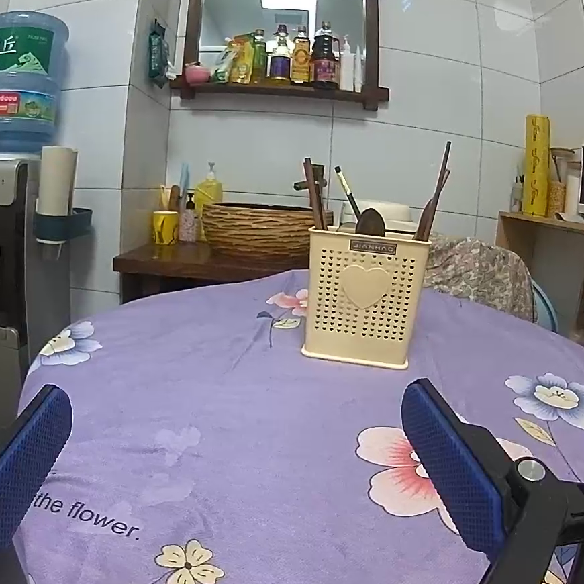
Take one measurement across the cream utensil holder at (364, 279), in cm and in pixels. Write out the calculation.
Physical size ≈ 12.8 cm
Edges: (308, 290), (417, 304)
Size in the image = √((417 − 308)² + (304 − 290)²) = 110 px
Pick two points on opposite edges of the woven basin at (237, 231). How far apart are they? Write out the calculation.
Physical size ≈ 13.7 cm
Edges: (254, 257), (259, 205)
Size in the image = √((259 − 254)² + (257 − 205)²) = 52 px
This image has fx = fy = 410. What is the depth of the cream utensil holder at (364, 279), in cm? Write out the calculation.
Distance from the camera = focal length × physical size / size in the image = 410 × 12.8 / 110 = 47.7 cm
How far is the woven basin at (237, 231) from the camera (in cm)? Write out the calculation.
Distance from the camera = focal length × physical size / size in the image = 410 × 13.7 / 52 = 108.0 cm
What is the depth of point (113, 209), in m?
1.108
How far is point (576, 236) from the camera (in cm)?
104.5
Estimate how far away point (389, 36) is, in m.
1.281
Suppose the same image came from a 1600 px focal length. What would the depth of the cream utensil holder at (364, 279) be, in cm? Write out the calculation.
Distance from the camera = focal length × physical size / size in the image = 1600 × 12.8 / 110 = 186.2 cm
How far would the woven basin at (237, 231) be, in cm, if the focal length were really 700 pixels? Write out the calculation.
Distance from the camera = focal length × physical size / size in the image = 700 × 13.7 / 52 = 184.4 cm
